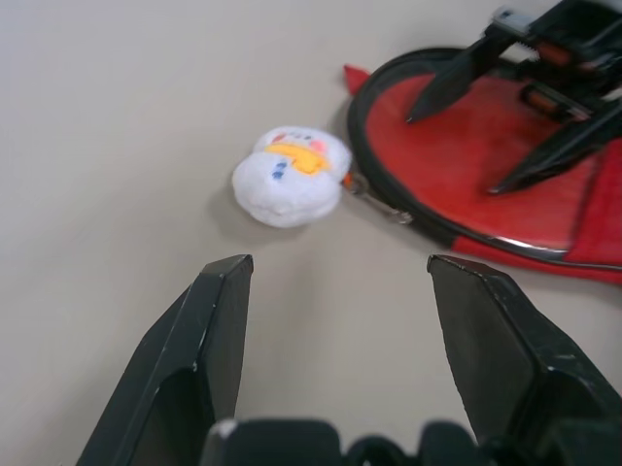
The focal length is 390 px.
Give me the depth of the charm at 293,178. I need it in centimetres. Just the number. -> 18.6
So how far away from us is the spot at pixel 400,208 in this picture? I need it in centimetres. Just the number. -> 21.1
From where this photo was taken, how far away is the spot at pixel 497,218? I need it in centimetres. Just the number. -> 20.3
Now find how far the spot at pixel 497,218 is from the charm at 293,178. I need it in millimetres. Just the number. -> 111
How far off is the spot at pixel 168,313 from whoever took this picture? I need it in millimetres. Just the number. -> 68
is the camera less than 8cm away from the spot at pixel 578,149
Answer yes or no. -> no
